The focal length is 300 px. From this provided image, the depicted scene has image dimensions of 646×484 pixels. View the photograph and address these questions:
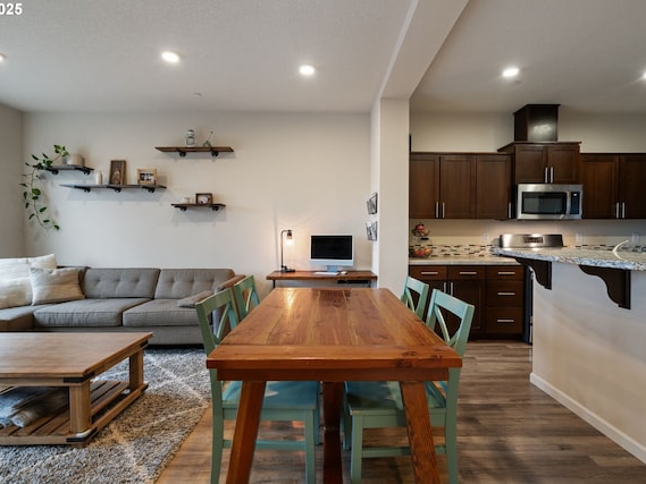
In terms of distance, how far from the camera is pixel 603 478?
4.78ft

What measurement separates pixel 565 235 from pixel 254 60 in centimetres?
423

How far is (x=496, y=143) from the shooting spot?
3900 mm

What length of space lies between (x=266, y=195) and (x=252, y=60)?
163cm

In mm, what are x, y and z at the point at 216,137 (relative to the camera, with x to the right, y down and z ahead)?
(-1360, -1343, 3974)

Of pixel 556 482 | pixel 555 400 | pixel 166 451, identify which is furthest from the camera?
pixel 555 400

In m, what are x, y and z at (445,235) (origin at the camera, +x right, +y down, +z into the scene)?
(1.62, -0.09, 3.96)

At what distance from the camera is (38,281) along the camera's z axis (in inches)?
130

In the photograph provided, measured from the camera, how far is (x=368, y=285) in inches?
145

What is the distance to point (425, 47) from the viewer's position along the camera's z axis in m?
2.24

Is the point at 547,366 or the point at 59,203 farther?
the point at 59,203

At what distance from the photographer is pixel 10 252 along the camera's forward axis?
385cm

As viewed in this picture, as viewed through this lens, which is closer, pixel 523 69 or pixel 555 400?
pixel 555 400

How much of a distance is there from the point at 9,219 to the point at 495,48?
5541 mm

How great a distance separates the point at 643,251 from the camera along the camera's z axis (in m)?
3.73

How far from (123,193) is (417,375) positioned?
4.27 meters

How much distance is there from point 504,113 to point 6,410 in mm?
5383

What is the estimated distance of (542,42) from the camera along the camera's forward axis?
2365mm

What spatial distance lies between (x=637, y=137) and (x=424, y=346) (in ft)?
16.3

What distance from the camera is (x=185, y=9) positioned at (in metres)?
2.09

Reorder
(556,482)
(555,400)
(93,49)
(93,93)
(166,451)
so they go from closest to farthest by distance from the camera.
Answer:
(556,482), (166,451), (555,400), (93,49), (93,93)

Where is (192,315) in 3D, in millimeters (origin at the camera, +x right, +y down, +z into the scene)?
(-1286, 731, 3075)

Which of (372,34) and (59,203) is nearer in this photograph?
(372,34)
